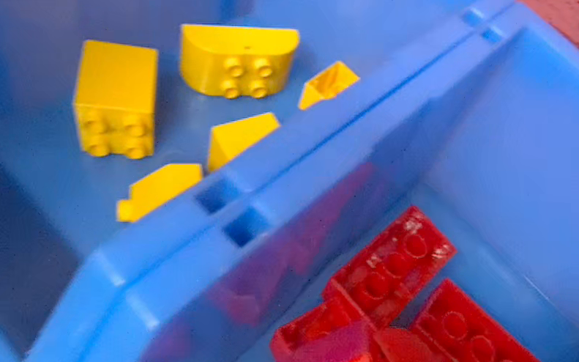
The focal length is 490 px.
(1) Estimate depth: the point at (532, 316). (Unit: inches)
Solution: 10.1
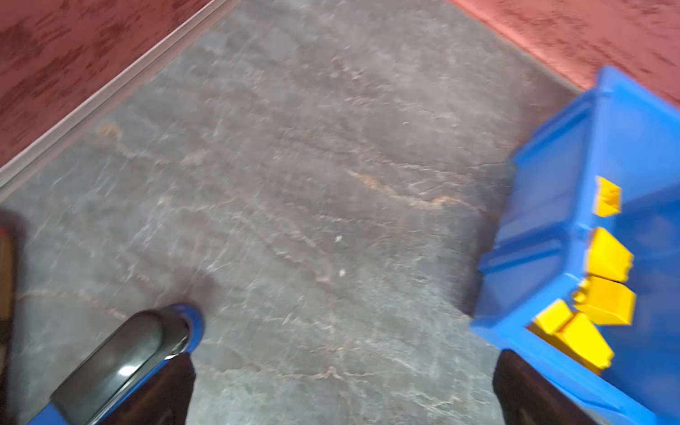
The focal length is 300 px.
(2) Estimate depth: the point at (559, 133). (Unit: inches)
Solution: 11.4
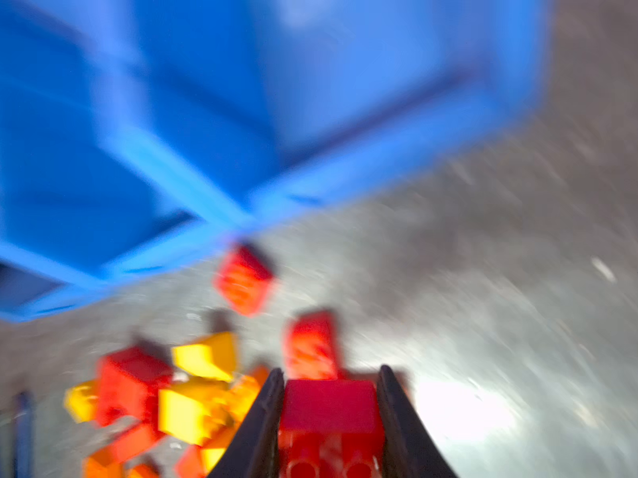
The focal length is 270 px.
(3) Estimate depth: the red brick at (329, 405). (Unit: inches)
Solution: 3.3
